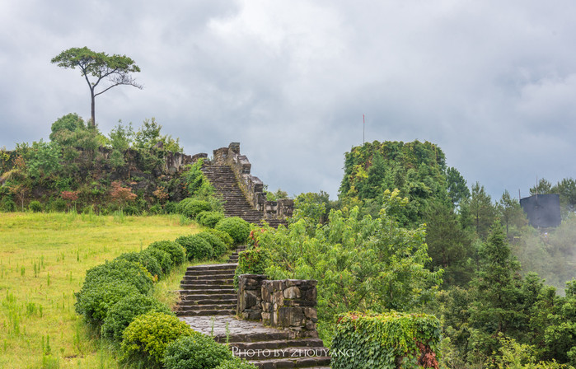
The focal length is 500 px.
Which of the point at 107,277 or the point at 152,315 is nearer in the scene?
the point at 152,315

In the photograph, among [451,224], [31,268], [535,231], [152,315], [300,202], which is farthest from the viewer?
[535,231]

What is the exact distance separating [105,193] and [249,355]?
20773 millimetres

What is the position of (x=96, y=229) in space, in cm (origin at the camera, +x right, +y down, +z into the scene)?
(-824, 194, 2141)

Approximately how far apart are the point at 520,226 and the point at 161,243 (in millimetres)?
43017

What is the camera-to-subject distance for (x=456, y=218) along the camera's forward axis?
37.2m

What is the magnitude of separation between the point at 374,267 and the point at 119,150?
70.9 feet

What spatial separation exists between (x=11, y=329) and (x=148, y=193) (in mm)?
20012

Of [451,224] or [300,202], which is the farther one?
[451,224]

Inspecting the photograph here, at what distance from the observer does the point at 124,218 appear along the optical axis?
79.6 feet

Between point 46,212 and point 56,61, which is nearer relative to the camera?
point 46,212

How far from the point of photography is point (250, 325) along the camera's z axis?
1135 centimetres

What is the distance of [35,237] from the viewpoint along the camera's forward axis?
1916 centimetres

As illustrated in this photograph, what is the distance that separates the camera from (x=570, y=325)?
20.5 metres

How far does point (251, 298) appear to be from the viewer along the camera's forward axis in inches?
484

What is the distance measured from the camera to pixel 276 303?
10.9 m

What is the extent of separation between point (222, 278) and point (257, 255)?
2.53 metres

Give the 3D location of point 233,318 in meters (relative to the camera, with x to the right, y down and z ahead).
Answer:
(-1.38, 3.39, 12.58)

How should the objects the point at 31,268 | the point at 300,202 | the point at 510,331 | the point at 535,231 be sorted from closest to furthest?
the point at 31,268, the point at 300,202, the point at 510,331, the point at 535,231

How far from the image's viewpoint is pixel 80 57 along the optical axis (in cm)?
3584

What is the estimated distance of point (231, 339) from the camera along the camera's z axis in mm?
10039

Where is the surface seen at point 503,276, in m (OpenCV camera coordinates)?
(11.09, 4.74, 25.61)

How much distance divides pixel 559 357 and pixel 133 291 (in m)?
19.5
